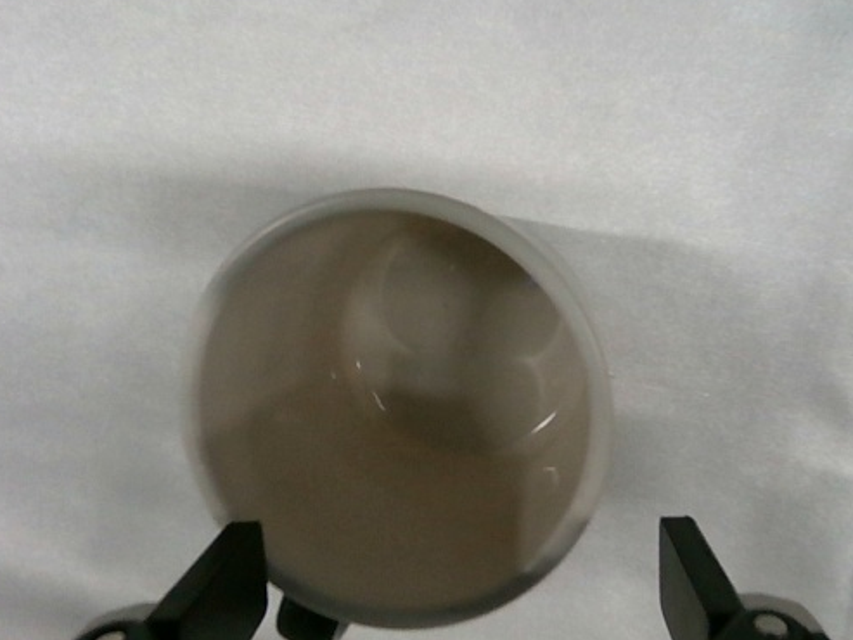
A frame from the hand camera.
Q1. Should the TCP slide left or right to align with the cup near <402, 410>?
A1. I'm going with left.

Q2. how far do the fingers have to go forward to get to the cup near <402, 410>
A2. It's 52 millimeters.

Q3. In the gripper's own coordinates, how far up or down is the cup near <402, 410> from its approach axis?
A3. Shift 14 millimeters up to line up.

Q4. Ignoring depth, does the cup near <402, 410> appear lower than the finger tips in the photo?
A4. No.

